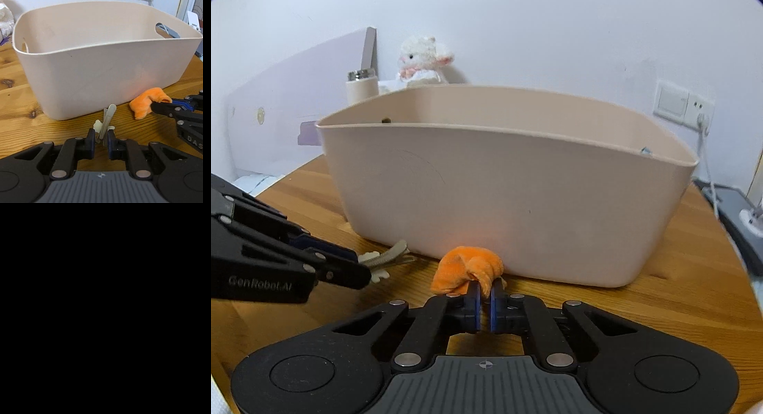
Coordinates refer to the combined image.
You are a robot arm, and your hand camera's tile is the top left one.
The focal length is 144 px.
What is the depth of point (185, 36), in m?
0.235
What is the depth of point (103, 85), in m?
0.159
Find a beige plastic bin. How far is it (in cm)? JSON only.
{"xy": [101, 64], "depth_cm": 13.3}
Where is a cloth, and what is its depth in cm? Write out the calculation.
Pixel: (147, 103)
Edge pixels: (132, 111), (165, 92)
Span in the image = sqrt((165 - 132)^2 + (111 - 92)^2) = 38 px
Real span ≈ 5.4 cm
Distance = focal length * real span / span in the image = 144 * 5.4 / 38 = 20.5 cm
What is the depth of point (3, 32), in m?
0.360
